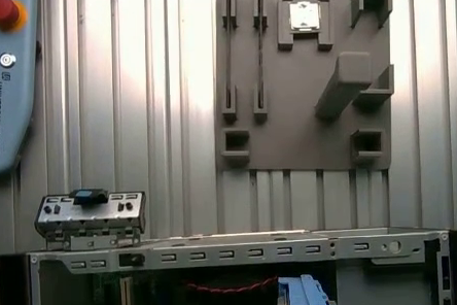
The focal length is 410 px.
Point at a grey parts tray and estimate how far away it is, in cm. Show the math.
Location: (305, 70)
Opposite edges: (216, 76), (392, 76)
Apparent span = 392 - 216 = 176 px
Actual span ≈ 20.2 cm
Depth = focal length × actual span / apparent span = 410 × 20.2 / 176 = 47.1 cm
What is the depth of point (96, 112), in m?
0.481
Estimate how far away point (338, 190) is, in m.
0.489
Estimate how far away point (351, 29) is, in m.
0.485
